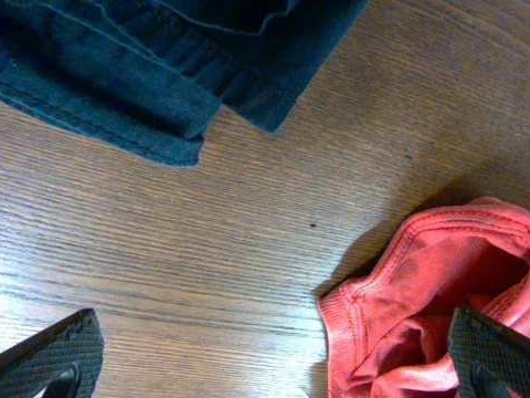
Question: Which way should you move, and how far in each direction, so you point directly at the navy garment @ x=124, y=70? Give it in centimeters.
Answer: 4.3 cm to the left / 6.1 cm up

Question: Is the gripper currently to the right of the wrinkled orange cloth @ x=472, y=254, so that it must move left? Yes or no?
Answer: no

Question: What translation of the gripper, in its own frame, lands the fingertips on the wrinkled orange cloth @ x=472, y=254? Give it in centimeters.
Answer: 9.2 cm to the right / 2.6 cm down / 7.0 cm forward

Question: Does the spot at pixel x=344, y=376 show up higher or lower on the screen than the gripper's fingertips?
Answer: lower

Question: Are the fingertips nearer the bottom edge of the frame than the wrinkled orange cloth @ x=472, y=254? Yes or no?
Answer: yes

